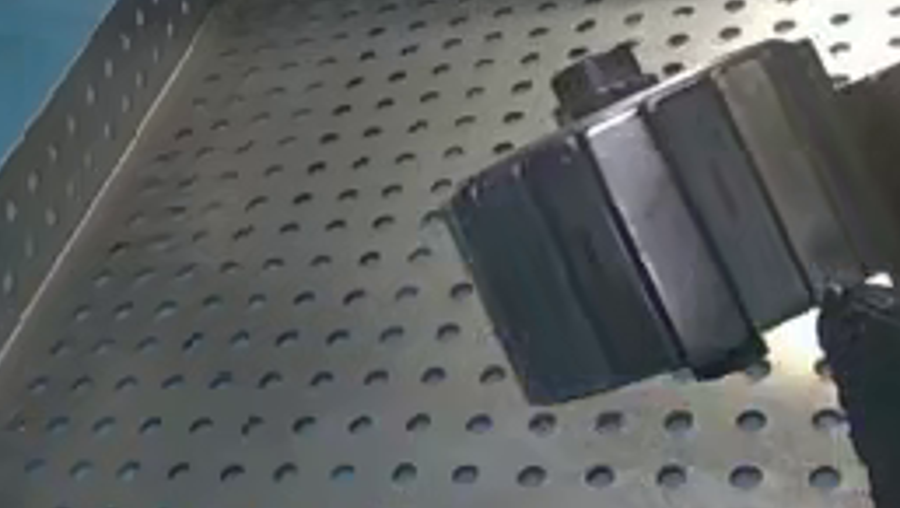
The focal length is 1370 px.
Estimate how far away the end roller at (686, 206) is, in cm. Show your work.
Actual size ≈ 4.1 cm
Edges: (474, 271), (856, 156)
Apparent size = √((856 - 474)² + (271 - 156)²) = 399 px
Depth = focal length · actual size / apparent size = 1370 · 4.1 / 399 = 14.1 cm
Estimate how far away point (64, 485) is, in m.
0.347
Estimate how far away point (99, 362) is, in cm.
38.3
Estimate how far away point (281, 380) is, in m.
0.347
